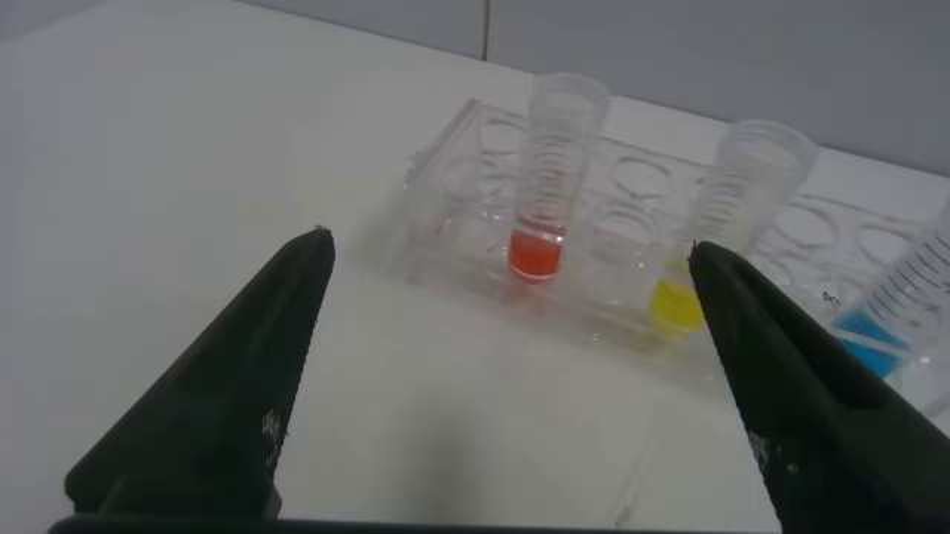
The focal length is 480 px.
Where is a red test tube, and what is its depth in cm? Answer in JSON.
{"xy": [541, 189], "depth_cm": 21.7}
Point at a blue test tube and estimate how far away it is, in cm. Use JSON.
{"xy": [895, 315], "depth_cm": 18.1}
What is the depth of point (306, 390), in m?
0.232
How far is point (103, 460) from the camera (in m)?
0.064
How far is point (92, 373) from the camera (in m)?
0.233
